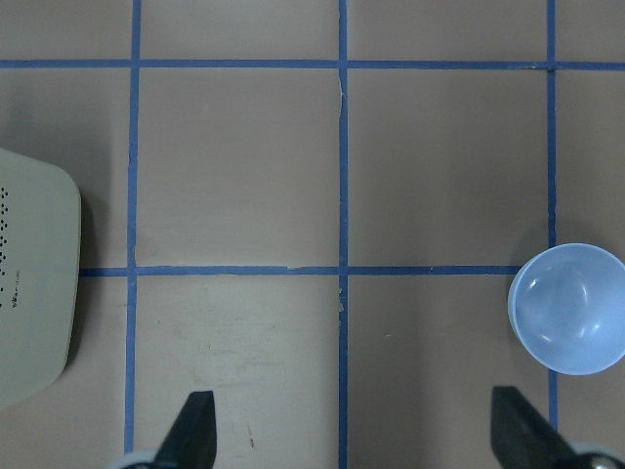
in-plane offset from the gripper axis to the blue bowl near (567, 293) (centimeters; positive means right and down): (27.2, 4.8)
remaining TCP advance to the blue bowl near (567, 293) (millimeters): 354
